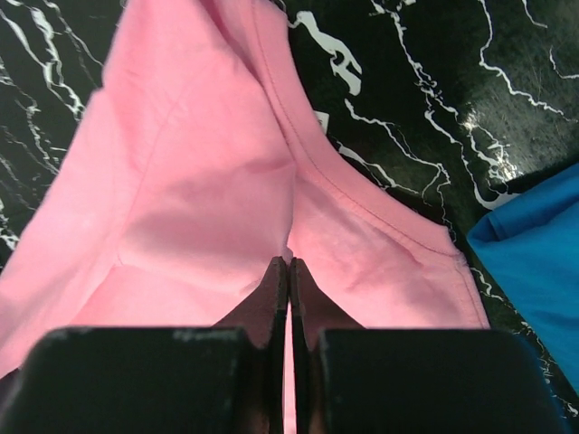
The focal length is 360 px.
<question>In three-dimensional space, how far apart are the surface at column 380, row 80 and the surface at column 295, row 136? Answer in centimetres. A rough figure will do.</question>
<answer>6</answer>
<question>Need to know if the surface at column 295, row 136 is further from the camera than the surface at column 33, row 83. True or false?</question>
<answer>False.</answer>
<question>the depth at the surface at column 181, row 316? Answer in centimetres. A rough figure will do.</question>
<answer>33</answer>
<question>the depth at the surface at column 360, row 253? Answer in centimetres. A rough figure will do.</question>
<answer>23</answer>
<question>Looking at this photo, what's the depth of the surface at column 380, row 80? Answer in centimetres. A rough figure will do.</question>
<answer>19</answer>
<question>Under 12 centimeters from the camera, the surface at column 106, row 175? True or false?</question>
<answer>False.</answer>
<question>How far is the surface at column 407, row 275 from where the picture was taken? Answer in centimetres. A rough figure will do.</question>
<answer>22</answer>
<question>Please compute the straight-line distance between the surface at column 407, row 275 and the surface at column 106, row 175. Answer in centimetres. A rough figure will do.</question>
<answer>24</answer>
